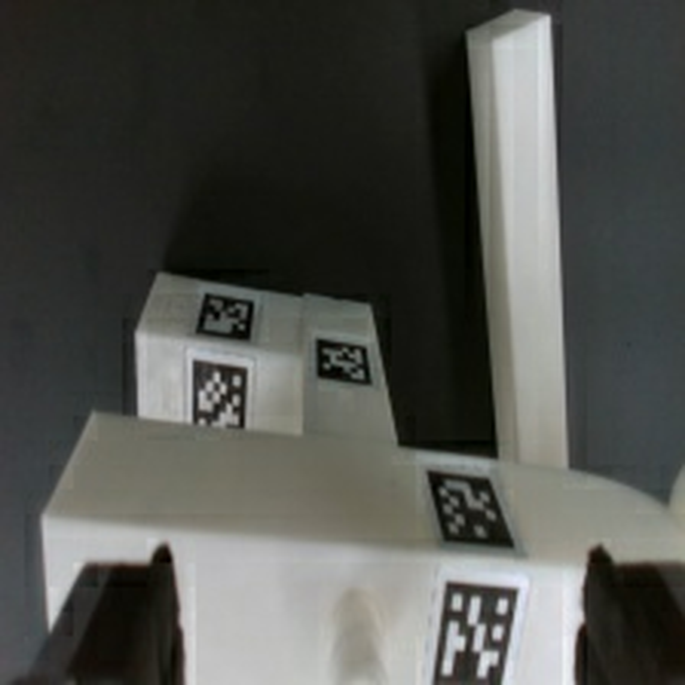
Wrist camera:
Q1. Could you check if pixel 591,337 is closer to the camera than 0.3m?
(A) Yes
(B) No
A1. (A)

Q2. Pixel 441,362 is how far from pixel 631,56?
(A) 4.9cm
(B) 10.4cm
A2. (B)

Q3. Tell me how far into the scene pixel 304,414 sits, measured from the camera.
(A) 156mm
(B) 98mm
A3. (A)

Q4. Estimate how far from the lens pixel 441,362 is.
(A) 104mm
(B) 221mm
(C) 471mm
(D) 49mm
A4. (B)

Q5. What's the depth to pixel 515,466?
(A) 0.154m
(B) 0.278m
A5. (A)

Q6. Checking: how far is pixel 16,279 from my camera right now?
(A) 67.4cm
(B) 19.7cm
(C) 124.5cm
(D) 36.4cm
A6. (B)

